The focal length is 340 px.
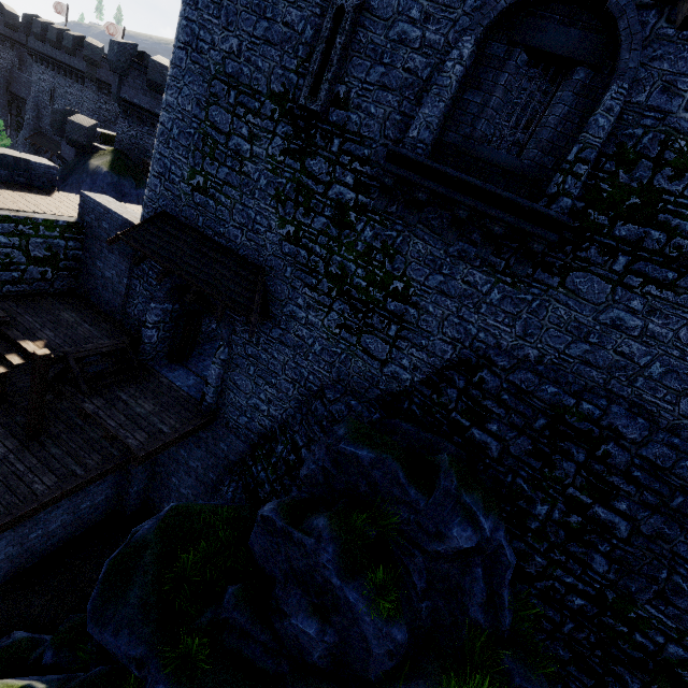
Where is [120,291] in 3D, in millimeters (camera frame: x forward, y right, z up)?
(12789, -8293, 1938)

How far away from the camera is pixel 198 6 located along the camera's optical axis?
372 inches

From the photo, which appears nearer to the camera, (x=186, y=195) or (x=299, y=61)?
(x=299, y=61)

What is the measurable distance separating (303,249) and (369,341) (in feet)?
10.4

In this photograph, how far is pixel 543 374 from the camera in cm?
789

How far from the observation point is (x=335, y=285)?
955cm

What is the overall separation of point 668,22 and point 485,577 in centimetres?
1128

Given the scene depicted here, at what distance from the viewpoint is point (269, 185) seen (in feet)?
31.9

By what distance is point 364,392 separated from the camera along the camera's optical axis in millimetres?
9883

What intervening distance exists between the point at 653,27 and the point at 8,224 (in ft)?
55.4

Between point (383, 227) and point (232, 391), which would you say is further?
point (232, 391)

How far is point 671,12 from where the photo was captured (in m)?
6.07

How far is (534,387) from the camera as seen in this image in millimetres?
7875

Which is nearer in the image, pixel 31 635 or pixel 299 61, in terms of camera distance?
pixel 299 61

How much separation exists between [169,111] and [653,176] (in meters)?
12.5

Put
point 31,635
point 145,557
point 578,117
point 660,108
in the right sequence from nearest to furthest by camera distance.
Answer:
point 660,108 → point 578,117 → point 145,557 → point 31,635

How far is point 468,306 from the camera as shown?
8.34 m

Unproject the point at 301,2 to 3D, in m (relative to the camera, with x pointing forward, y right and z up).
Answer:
(8.40, -1.04, 8.33)

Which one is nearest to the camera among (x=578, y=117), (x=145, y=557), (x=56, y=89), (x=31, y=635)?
(x=578, y=117)

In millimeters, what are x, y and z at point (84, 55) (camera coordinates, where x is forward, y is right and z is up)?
(34438, -25990, 28895)

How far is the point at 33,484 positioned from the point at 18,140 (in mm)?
51082

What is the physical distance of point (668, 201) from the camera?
259 inches

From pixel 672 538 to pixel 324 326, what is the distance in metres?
9.21
